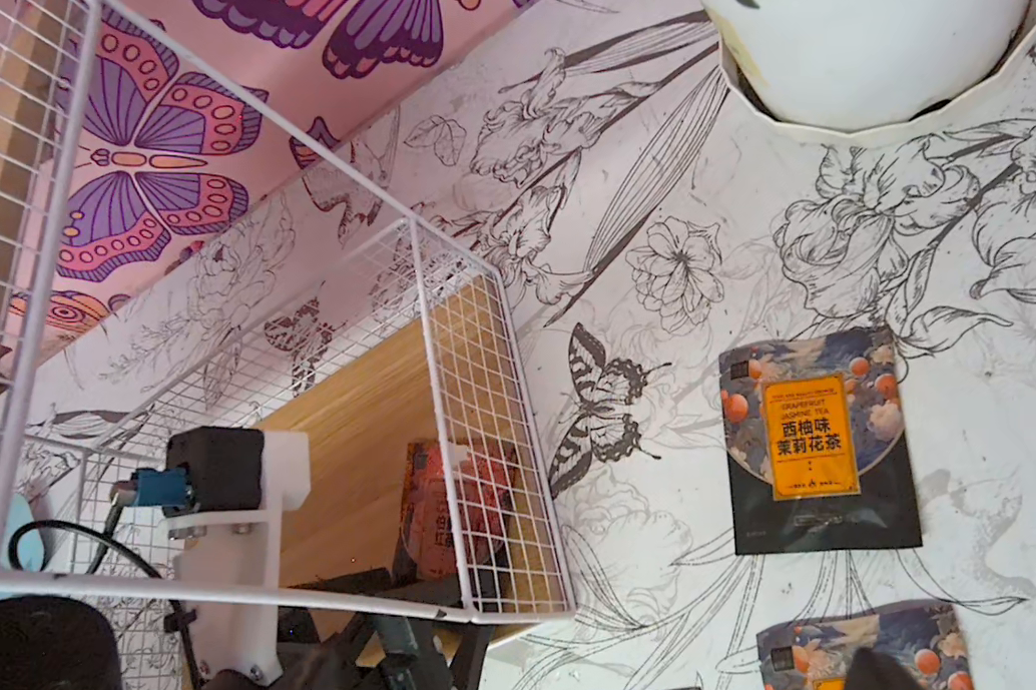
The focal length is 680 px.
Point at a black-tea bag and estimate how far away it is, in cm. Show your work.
Position in the image: (811, 397)
Endpoints: (728, 452), (904, 435)
Size in the image = sqrt((904 - 728)**2 + (452 - 435)**2) = 177 px
Real size ~ 7.6 cm
Depth = focal length * real size / size in the image = 680 * 7.6 / 177 = 29.2 cm
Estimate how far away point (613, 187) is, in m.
0.404
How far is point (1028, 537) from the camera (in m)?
0.253
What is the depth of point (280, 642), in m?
0.267
